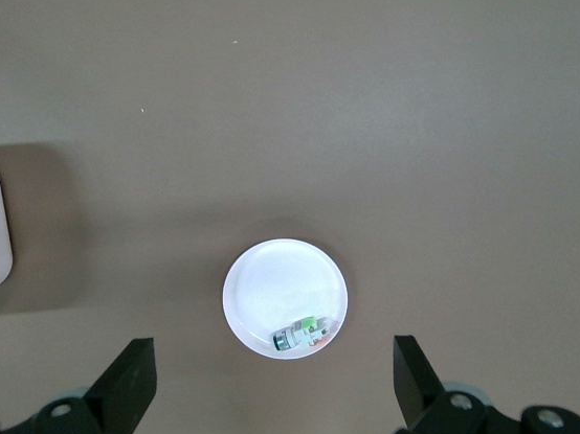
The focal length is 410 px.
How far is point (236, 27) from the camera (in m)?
0.569
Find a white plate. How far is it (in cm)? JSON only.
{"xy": [279, 291], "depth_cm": 60.3}
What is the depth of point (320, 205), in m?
0.594
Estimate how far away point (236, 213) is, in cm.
59.9
